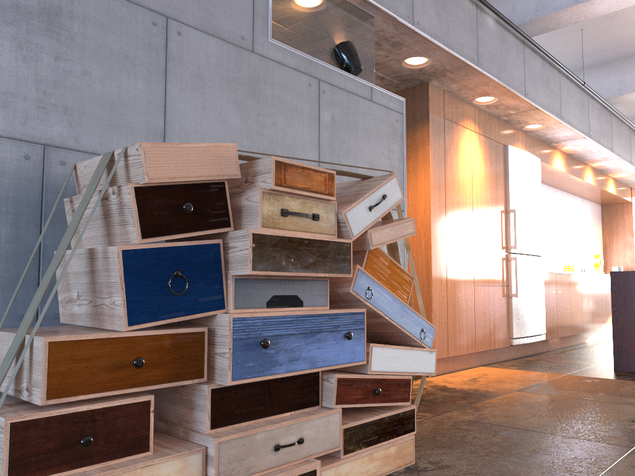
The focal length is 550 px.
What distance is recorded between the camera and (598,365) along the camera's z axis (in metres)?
5.65

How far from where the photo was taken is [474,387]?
4.43 metres

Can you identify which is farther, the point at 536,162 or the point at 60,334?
the point at 536,162

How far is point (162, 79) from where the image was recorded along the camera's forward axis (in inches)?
97.3

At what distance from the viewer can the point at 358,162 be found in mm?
3487

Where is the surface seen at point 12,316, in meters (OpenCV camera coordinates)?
(-1.18, 0.24, 1.97)

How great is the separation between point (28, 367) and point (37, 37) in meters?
1.32

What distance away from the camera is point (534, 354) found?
665 centimetres

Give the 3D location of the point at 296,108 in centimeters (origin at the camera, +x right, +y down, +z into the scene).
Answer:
(-25, -80, 310)

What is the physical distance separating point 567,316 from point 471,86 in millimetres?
3835

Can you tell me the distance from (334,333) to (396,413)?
1.79ft

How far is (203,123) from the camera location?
2.62 meters

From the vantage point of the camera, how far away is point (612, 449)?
268 centimetres

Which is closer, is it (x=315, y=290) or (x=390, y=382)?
(x=315, y=290)

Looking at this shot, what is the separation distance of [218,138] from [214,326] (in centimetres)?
119

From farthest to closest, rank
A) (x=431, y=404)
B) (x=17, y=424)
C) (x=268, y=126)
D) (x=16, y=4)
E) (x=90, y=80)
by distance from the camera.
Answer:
(x=431, y=404), (x=268, y=126), (x=90, y=80), (x=16, y=4), (x=17, y=424)

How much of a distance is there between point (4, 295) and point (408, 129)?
3.98m

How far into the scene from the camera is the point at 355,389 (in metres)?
2.21

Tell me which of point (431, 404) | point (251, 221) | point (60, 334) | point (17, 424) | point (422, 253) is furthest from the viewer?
point (422, 253)

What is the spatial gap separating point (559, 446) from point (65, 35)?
289 cm

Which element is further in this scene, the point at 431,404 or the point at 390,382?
the point at 431,404

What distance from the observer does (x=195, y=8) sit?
8.60 ft

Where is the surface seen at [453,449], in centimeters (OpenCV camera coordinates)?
(55, 98, 269)
